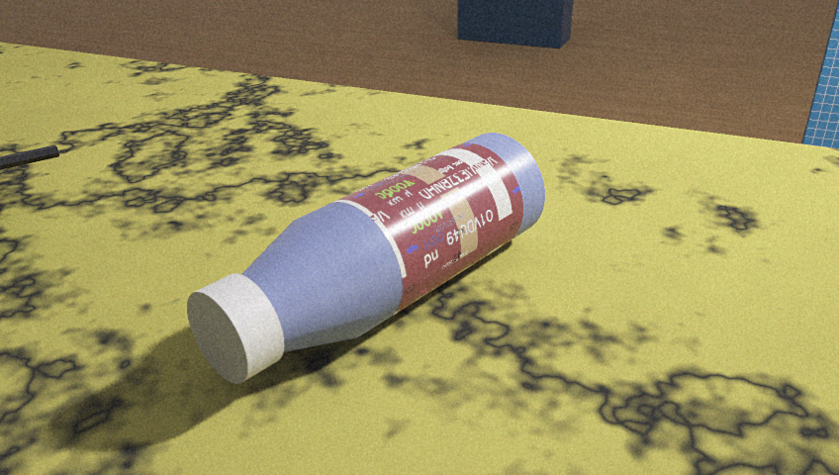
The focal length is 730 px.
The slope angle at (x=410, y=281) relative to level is 89 deg.
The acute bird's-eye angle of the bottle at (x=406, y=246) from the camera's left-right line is 48 deg.
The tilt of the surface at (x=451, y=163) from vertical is 83 deg.
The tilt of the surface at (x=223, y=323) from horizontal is 90 deg.
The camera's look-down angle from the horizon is 29 deg.
